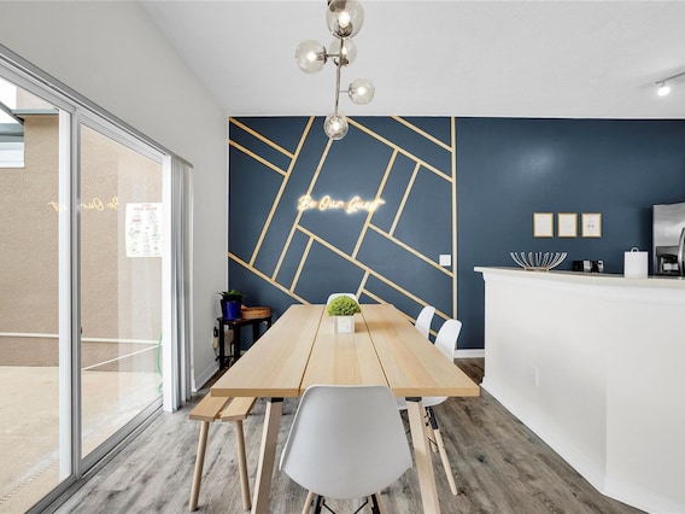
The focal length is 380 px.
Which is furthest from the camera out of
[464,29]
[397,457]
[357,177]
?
[357,177]

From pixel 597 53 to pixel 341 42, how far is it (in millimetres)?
2625

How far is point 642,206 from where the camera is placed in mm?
4648

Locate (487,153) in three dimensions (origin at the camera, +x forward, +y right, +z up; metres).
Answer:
(4.61, 1.77, 1.25)

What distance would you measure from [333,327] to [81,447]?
1.55 m

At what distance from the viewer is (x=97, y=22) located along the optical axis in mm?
2081

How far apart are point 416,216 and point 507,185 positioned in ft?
3.86

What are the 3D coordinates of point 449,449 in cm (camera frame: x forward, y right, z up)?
(245, 69, -124)

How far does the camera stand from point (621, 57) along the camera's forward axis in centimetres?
323

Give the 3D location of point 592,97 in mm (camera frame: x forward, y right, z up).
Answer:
(4019, 2649, 1691)

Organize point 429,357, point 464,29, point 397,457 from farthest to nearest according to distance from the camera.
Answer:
point 464,29 > point 429,357 > point 397,457

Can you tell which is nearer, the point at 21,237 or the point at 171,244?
the point at 21,237

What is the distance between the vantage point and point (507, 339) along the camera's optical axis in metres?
3.15

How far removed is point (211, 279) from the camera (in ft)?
13.2

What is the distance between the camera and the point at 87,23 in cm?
199

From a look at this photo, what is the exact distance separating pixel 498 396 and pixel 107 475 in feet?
9.56

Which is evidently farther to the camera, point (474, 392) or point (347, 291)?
point (347, 291)

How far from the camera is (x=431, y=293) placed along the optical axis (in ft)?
15.0

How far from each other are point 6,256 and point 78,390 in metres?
0.81

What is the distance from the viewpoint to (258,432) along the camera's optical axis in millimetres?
2680

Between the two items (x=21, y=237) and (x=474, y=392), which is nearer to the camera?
(x=474, y=392)

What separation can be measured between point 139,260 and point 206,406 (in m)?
1.54

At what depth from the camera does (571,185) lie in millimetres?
4652
